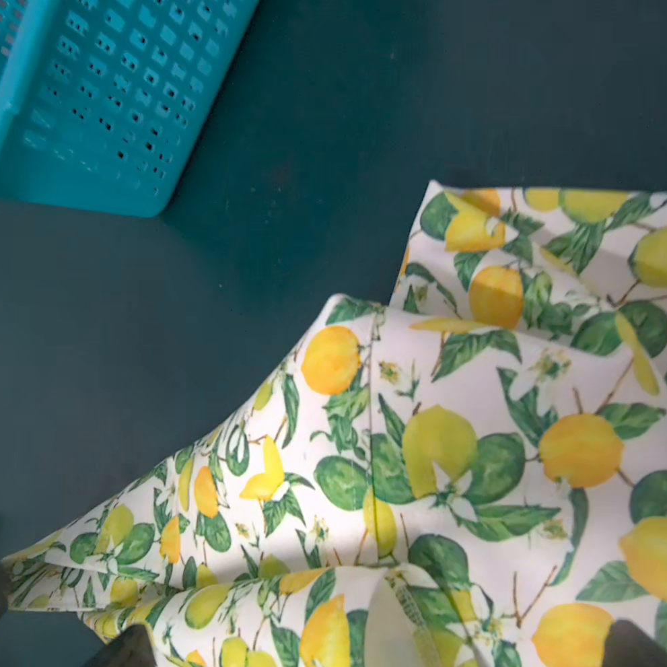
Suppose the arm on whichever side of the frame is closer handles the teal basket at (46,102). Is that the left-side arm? Yes.
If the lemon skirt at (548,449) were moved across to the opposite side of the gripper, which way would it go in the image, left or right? Left.
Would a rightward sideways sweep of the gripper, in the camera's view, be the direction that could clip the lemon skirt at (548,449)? Yes.
